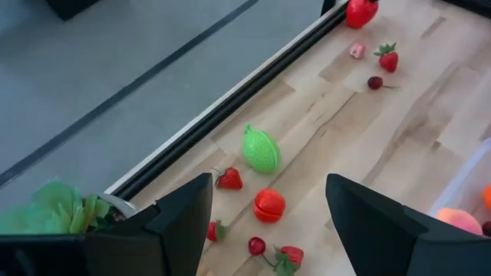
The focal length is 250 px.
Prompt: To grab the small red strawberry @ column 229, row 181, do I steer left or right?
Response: Left

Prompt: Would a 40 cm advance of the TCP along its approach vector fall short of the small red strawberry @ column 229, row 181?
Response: No

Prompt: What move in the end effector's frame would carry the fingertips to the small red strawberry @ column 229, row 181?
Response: 3.7 cm to the left, then 11.9 cm down, then 21.5 cm forward

